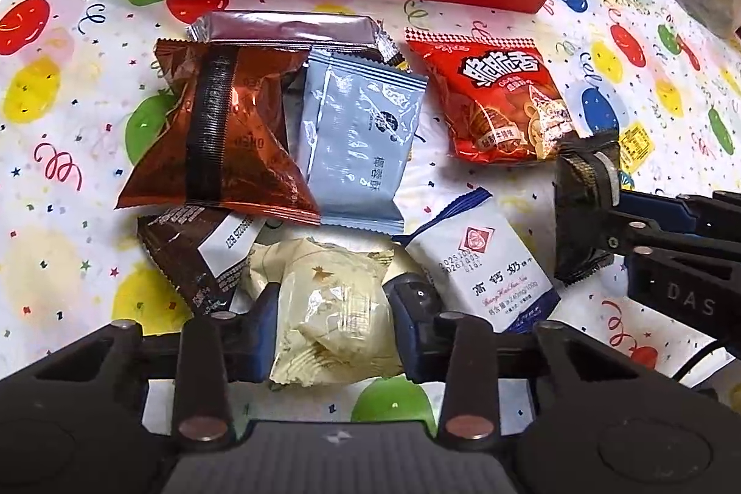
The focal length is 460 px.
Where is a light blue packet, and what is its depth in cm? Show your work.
Location: (359, 144)
Endpoints: (338, 225), (365, 59)
Size in pixels = sqrt((365 - 338)^2 + (225 - 59)^2) = 168 px
Real size ≈ 8.4 cm
Distance from the camera = focal length * real size / size in pixels = 460 * 8.4 / 168 = 23.0 cm
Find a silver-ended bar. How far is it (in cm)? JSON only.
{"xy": [280, 29], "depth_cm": 24.6}
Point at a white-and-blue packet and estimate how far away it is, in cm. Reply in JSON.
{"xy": [488, 273], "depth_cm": 20.6}
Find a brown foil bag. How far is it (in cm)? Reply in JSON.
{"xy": [219, 139], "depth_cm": 18.0}
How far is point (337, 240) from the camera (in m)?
0.219
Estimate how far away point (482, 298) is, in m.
0.199
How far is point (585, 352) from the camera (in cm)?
8.0
